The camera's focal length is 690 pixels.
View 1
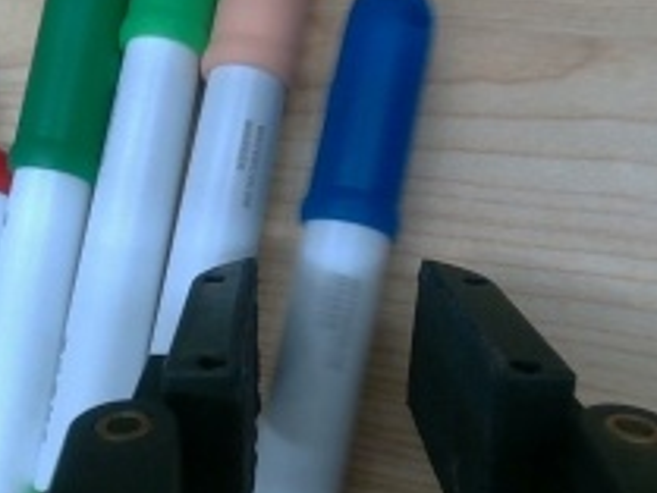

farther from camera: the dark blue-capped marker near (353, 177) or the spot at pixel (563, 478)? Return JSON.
{"estimate": "dark blue-capped marker near (353, 177)"}
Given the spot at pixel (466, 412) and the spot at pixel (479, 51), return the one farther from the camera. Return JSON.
{"estimate": "spot at pixel (479, 51)"}
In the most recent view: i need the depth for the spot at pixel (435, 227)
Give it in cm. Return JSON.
{"estimate_cm": 12.6}
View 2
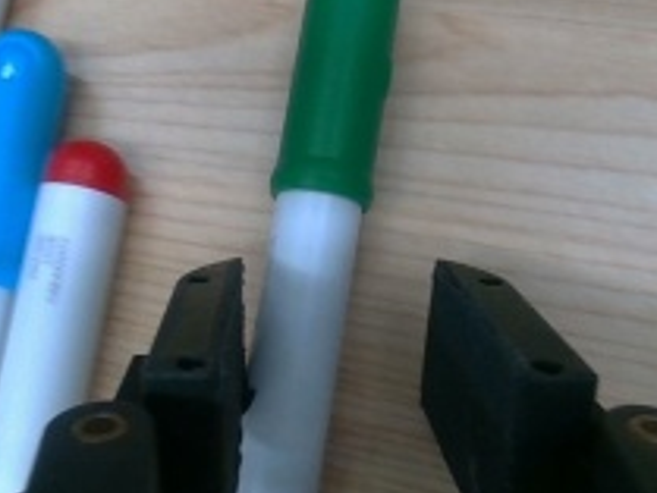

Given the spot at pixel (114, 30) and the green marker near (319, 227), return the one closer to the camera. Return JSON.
{"estimate": "green marker near (319, 227)"}
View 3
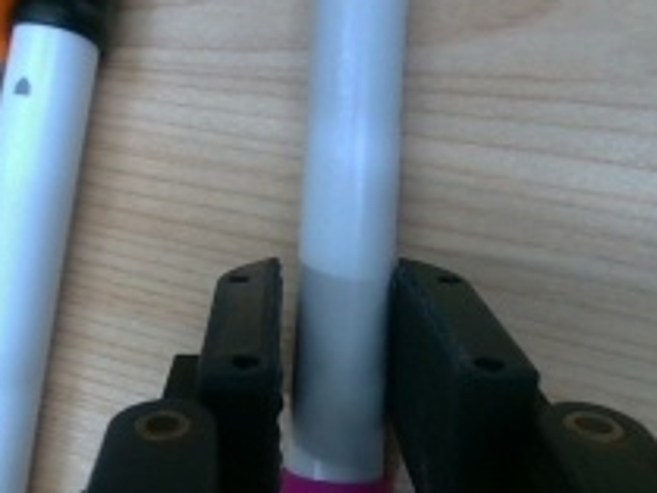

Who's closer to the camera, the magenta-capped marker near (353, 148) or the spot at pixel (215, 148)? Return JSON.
{"estimate": "magenta-capped marker near (353, 148)"}
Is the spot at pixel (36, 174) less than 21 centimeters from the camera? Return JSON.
{"estimate": true}
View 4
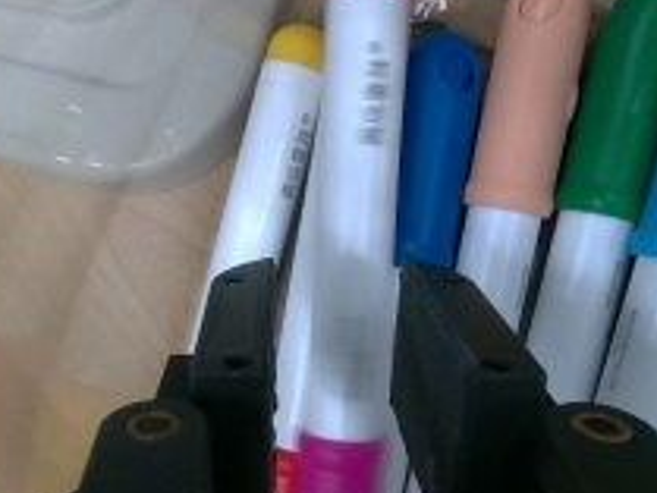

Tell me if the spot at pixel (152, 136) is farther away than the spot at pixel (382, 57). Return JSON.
{"estimate": true}
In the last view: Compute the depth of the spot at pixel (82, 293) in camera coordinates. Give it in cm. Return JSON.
{"estimate_cm": 17.1}
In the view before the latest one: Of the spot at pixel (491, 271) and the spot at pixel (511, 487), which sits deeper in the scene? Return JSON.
{"estimate": "spot at pixel (491, 271)"}
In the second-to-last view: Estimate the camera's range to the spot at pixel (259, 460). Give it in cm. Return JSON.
{"estimate_cm": 7.4}
